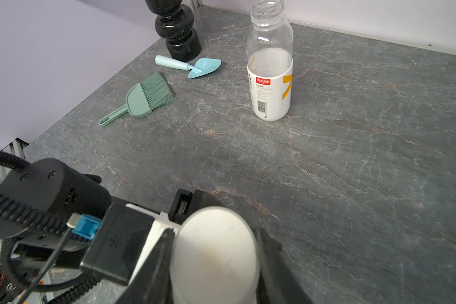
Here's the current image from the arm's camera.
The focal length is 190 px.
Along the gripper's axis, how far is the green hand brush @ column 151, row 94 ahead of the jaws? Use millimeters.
409
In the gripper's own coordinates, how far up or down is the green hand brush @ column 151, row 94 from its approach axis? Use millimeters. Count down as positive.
49
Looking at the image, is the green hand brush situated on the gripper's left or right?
left
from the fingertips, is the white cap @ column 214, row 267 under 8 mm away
No.
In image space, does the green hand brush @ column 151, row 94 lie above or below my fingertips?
Above.
